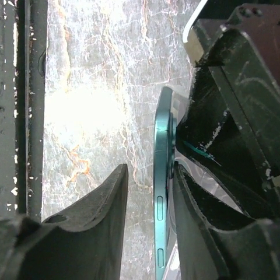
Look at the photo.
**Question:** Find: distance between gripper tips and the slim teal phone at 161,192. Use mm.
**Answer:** about 16 mm

